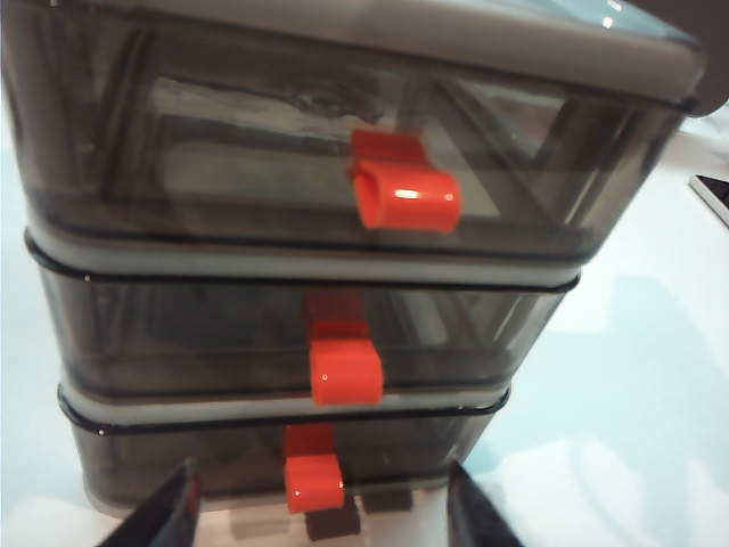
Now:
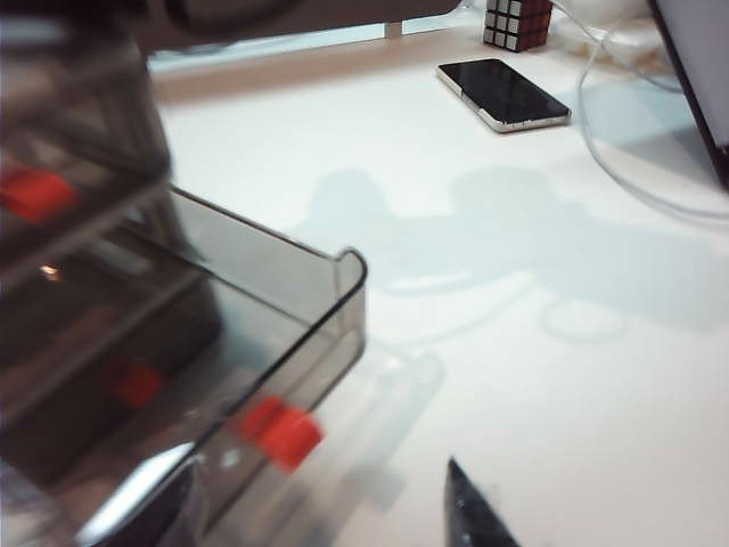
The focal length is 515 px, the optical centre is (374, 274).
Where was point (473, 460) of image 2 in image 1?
out of view
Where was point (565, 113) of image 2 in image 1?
out of view
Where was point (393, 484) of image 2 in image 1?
out of view
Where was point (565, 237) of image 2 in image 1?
out of view
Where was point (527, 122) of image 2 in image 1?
out of view
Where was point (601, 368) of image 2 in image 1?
out of view
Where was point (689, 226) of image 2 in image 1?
out of view
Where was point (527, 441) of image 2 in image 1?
out of view
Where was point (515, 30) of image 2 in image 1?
out of view
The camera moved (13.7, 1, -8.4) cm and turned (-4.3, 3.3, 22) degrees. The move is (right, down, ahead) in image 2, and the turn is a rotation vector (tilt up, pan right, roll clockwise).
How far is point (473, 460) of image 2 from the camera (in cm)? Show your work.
Same point in image 1: out of view, so can't triangulate
Depth: about 22.8 cm
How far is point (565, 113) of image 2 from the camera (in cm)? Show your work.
Same point in image 1: out of view, so can't triangulate
Depth: about 47.2 cm
